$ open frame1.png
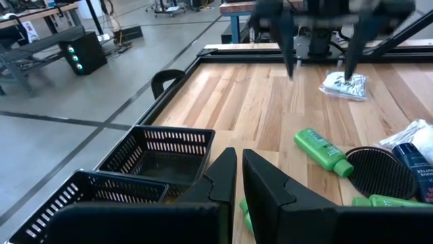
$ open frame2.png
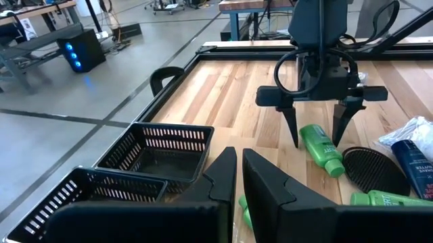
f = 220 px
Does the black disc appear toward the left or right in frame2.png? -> Right
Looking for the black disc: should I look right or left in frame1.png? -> Right
